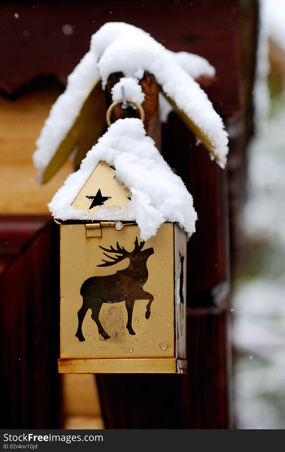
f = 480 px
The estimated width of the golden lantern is eight centimetres.
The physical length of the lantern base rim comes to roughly eight centimetres.
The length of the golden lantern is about fifteen centimetres.
